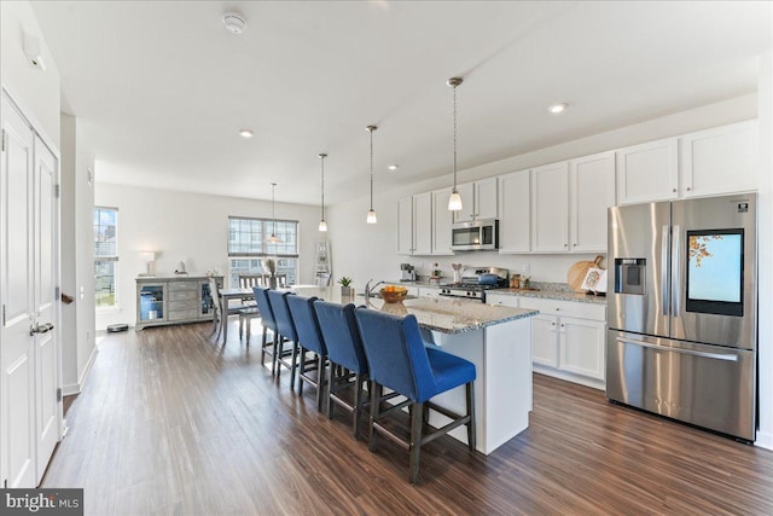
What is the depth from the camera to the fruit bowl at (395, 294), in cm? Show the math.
Edge pixels: (379, 293), (407, 293)
True size across the view ~ 24.7 cm
Apparent size = 407 - 379 = 28 px
Focal length ~ 330 px
Distance = focal length * true size / apparent size = 330 * 24.7 / 28 = 291.1 cm
